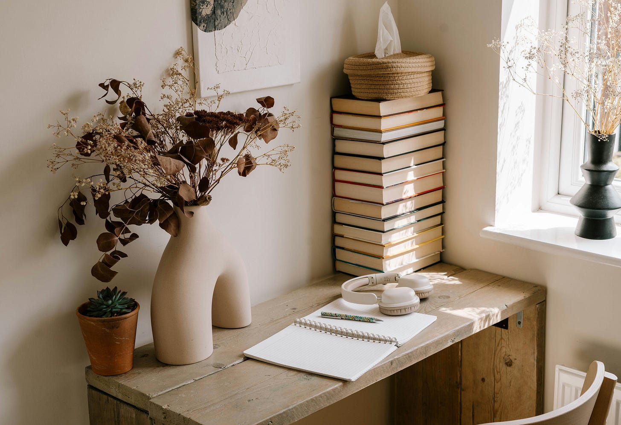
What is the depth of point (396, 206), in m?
1.799
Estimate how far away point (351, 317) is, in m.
1.531
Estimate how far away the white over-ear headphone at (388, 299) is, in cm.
162.8
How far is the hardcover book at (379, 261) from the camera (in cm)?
183.0
